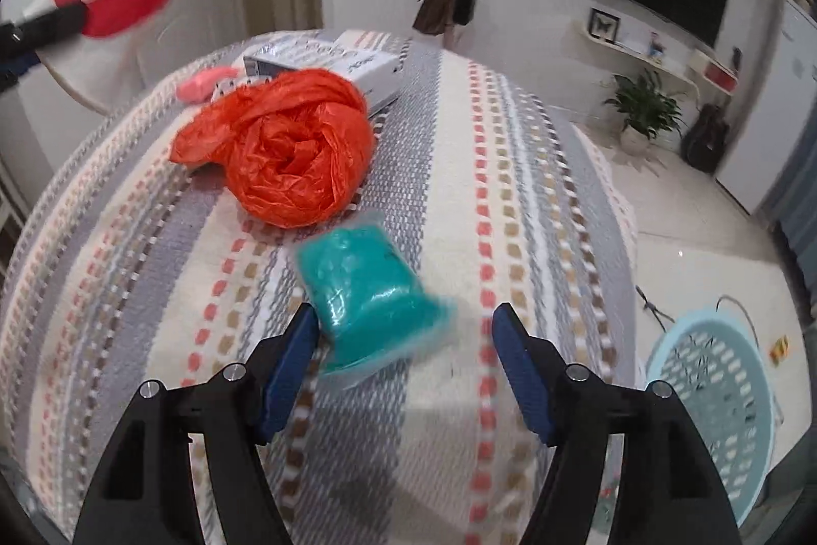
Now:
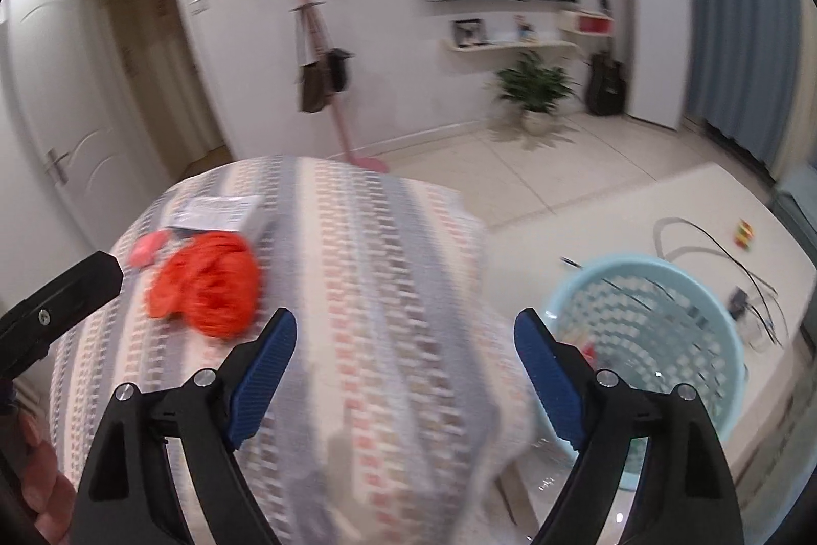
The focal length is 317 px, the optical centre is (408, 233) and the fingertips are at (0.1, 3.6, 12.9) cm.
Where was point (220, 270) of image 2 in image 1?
[314, 120]
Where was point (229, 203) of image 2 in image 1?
[348, 53]
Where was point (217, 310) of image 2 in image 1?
[285, 177]
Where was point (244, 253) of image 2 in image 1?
[356, 112]
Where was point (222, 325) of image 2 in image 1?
[284, 204]
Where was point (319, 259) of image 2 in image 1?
[459, 163]
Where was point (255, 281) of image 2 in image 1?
[364, 155]
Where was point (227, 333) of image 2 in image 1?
[286, 220]
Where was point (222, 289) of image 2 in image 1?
[307, 148]
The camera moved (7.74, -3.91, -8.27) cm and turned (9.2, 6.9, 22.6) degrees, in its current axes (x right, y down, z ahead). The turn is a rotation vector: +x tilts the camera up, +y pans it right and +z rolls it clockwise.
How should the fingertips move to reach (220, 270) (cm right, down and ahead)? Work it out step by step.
Same point in image 1: (314, 120)
Lens distortion: too large to triangulate
Depth by eye ≈ 22.9 cm
Right of the camera ≈ -15.7 cm
Down from the camera ≈ 3.1 cm
From the fingertips = (right, down, depth) - fingertips = (-15.7, 3.1, 22.9) - (0.1, 3.6, 12.9) = (-15.8, -0.5, 10.0) cm
Between the fingers? no
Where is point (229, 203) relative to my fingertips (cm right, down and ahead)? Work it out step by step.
Same point in image 1: (348, 53)
Lens distortion: too large to triangulate
Depth by eye ≈ 30.2 cm
Right of the camera ≈ -19.4 cm
Down from the camera ≈ -3.2 cm
From the fingertips = (right, down, depth) - fingertips = (-19.4, -3.2, 30.2) - (0.1, 3.6, 12.9) = (-19.5, -6.8, 17.3) cm
Between the fingers? no
